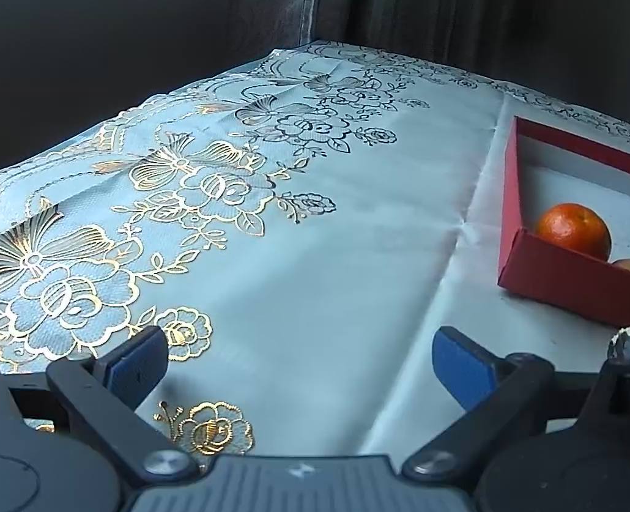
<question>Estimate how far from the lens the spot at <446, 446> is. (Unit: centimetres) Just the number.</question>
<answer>6.8</answer>
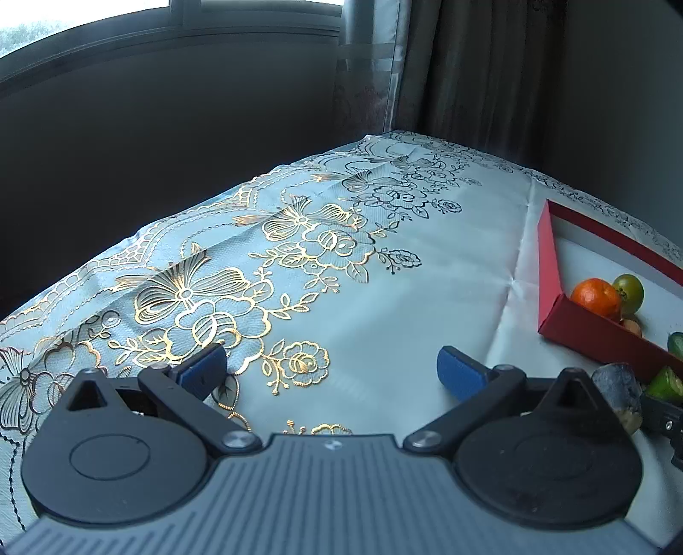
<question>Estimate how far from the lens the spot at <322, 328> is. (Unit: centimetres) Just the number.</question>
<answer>17.6</answer>
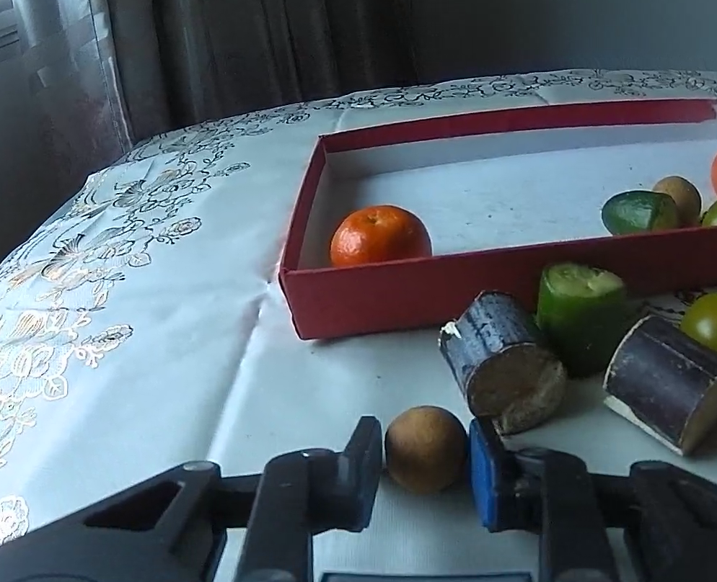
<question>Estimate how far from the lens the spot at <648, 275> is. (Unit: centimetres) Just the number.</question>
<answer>20.2</answer>
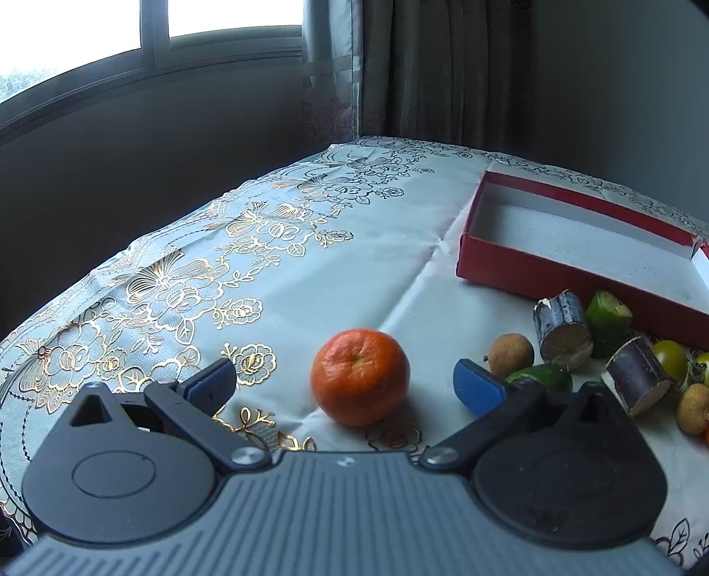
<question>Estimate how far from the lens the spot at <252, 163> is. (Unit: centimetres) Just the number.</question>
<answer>77.6</answer>
